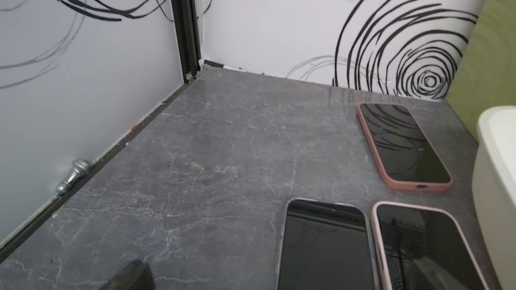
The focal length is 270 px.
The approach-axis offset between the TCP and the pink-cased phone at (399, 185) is 16.4 cm.
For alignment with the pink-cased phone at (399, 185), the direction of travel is right.
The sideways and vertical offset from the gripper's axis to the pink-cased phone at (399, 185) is 12.8 cm right and 10.4 cm down.
